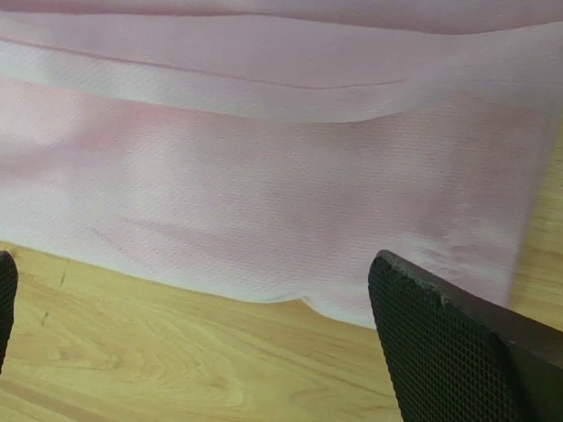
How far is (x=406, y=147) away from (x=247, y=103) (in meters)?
0.053

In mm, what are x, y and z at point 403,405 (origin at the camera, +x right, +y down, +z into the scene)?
(25, 42, 133)

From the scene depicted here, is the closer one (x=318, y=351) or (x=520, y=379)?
(x=520, y=379)

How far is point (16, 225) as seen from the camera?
243 mm

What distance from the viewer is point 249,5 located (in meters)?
0.183

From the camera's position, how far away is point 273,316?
22.9cm

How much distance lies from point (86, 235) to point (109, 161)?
0.037m

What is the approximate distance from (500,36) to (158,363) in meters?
0.181

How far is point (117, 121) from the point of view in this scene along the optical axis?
0.211 meters

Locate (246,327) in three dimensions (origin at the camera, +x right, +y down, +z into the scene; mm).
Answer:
(-14, 45, 234)

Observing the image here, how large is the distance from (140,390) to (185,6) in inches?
6.65

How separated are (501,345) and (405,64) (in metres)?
0.109

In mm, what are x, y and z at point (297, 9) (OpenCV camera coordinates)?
(5, -62, 180)

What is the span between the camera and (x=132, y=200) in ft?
0.731

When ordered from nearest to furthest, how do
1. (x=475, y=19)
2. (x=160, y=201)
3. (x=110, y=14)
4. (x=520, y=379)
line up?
(x=520, y=379) < (x=475, y=19) < (x=110, y=14) < (x=160, y=201)

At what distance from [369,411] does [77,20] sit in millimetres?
182

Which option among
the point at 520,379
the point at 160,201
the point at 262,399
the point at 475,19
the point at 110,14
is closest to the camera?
the point at 520,379

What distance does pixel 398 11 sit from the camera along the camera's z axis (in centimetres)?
17.4

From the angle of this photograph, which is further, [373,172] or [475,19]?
[373,172]

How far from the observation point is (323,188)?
0.663 ft

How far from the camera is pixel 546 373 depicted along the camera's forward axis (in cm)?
8.0

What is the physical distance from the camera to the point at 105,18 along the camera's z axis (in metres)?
0.196

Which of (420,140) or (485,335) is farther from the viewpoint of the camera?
(420,140)
